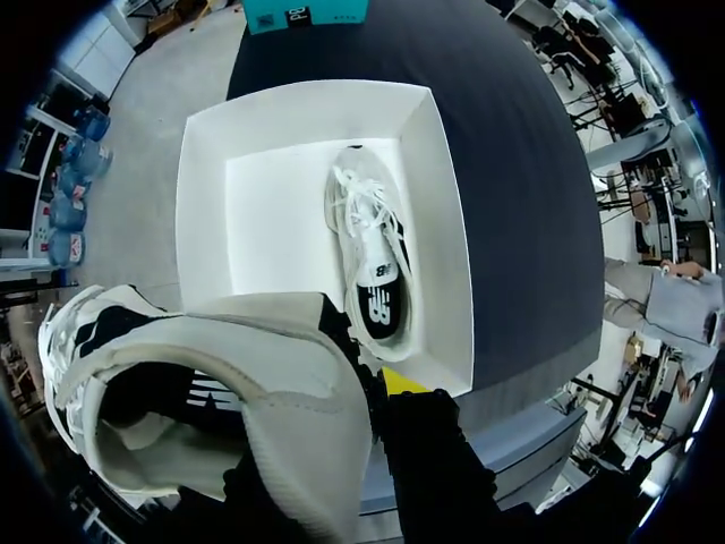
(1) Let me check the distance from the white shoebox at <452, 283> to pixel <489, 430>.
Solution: 42.7 centimetres
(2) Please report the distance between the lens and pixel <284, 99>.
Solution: 21.8 centimetres
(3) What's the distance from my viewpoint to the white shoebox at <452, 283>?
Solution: 27.2 centimetres
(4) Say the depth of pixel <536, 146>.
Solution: 39.8 centimetres
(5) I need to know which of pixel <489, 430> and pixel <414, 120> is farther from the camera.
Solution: pixel <489, 430>
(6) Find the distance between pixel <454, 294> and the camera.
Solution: 26.8 centimetres
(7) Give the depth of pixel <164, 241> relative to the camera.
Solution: 32.1 centimetres
